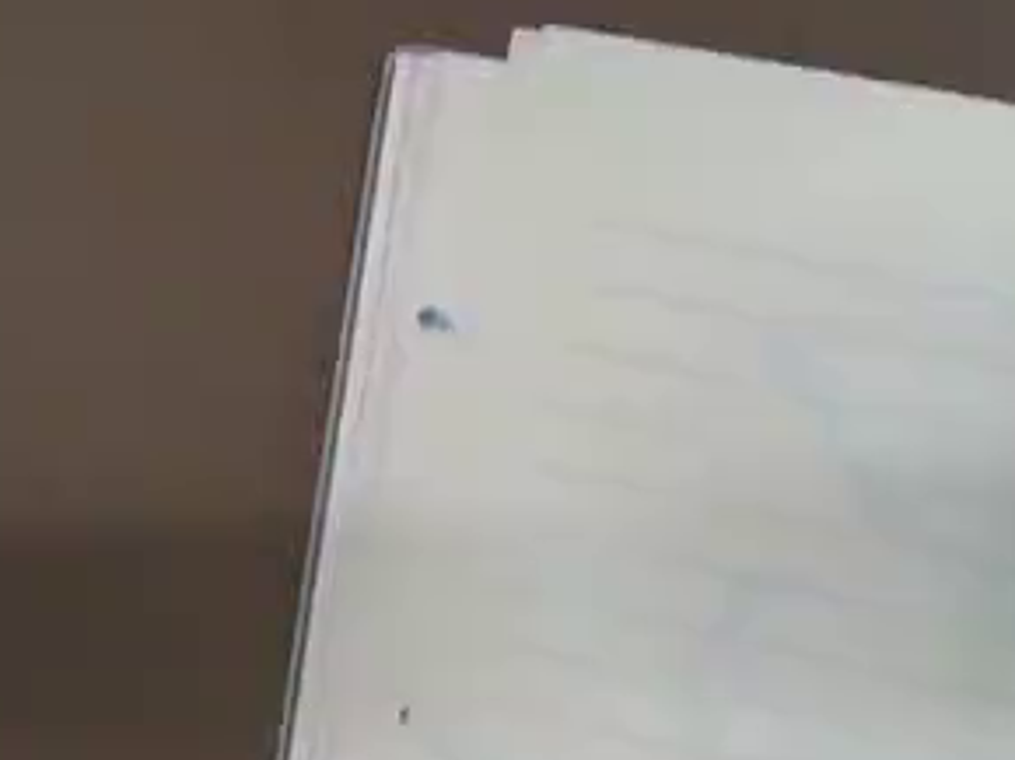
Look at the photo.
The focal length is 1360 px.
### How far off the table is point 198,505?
approx. 0.0 cm

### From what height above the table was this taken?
approx. 18.4 cm

